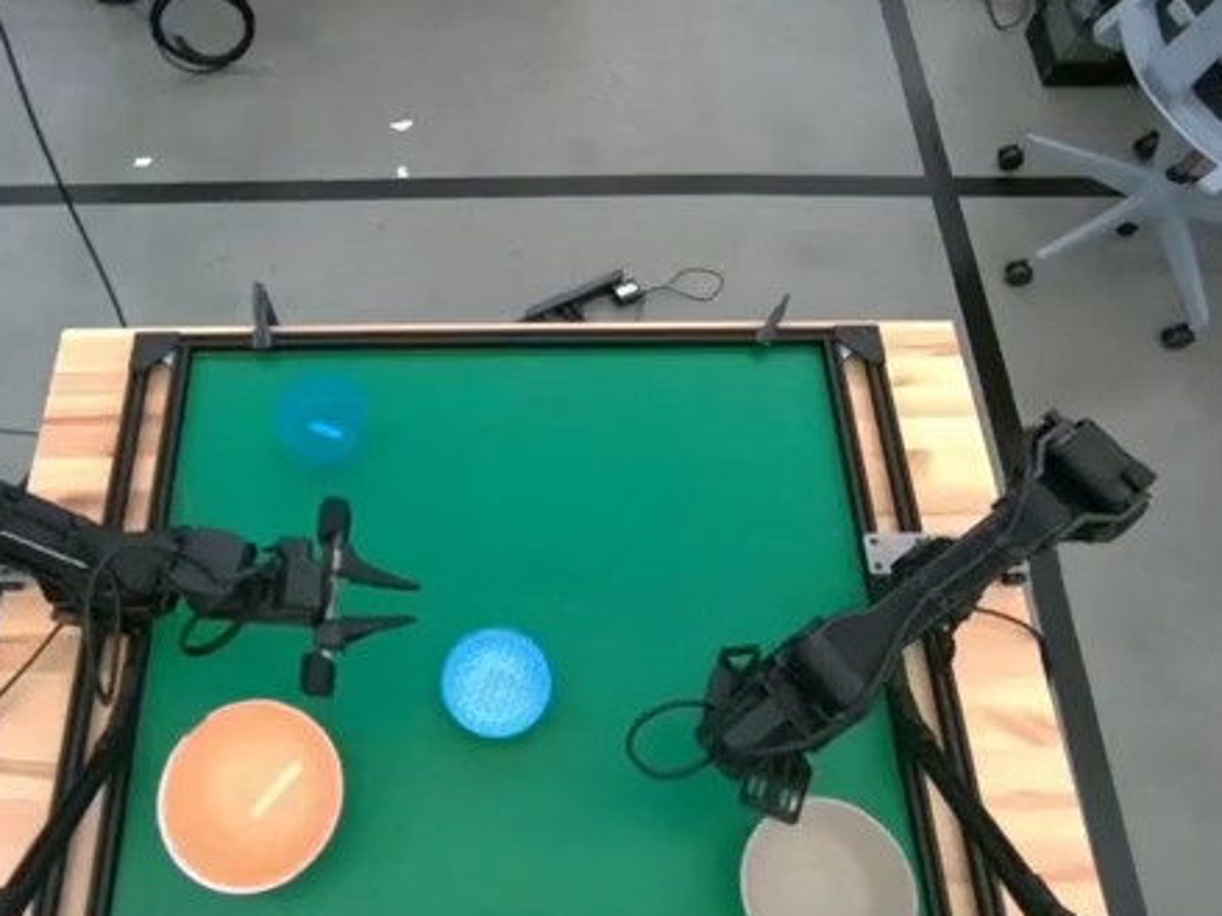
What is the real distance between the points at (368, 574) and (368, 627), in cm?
5.0
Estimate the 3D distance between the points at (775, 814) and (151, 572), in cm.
60.4
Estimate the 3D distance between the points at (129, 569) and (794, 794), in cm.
63.1
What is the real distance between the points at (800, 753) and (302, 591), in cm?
48.1
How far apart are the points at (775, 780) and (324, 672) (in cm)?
41.9
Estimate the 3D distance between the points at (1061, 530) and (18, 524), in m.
0.812
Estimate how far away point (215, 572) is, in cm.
74.6
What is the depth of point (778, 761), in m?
0.817
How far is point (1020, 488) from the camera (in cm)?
64.8
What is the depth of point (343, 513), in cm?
84.2
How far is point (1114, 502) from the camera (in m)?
0.665
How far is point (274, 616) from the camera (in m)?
0.813
